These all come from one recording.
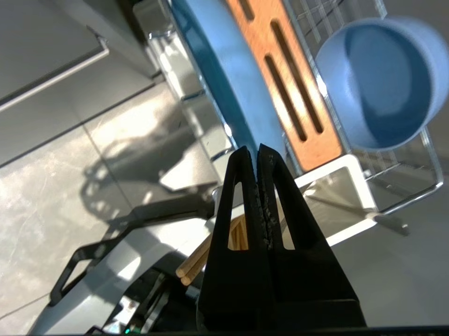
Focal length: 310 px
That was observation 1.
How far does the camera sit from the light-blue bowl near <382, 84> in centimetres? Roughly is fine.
29 centimetres
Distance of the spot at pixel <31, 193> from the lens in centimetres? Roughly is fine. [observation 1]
92 centimetres
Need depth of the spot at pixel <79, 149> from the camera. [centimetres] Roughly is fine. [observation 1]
89 centimetres
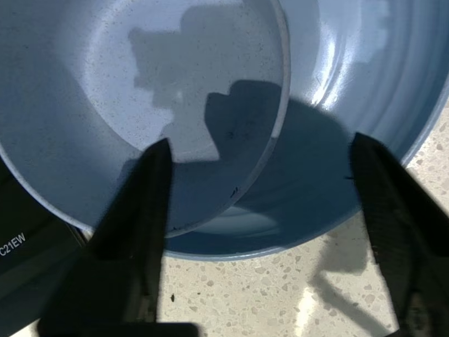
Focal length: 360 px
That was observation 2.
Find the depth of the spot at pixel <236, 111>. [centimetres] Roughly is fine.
17 centimetres
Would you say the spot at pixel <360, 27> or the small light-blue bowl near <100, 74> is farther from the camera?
The small light-blue bowl near <100, 74>
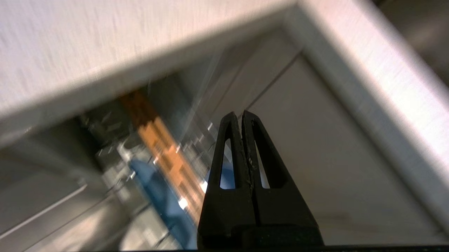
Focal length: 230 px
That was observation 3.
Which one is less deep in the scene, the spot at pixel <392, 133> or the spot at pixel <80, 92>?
The spot at pixel <80, 92>
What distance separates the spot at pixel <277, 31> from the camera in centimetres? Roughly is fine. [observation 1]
27 centimetres
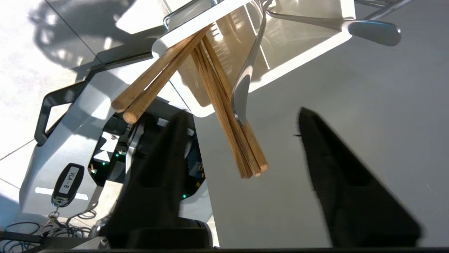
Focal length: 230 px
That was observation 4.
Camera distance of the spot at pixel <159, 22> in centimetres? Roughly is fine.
72 centimetres
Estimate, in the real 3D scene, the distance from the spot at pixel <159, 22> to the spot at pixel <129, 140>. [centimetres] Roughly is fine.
38 centimetres
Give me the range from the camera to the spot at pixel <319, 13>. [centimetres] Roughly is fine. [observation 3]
27 centimetres
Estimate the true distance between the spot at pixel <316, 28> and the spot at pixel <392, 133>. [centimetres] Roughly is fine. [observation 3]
16 centimetres
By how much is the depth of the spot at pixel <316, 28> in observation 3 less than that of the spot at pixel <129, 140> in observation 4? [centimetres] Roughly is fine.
41 centimetres
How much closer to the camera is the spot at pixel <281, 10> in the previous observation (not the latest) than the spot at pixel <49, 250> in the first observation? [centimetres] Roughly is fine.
68 centimetres
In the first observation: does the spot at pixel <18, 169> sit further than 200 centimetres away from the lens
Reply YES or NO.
NO
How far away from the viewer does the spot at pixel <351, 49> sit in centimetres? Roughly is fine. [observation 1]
29 centimetres
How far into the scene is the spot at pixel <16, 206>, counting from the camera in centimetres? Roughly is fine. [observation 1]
92 centimetres
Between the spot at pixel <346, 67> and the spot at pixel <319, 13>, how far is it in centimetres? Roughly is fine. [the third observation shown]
7 centimetres
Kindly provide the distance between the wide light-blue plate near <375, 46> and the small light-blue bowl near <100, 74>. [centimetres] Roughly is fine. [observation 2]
14 centimetres
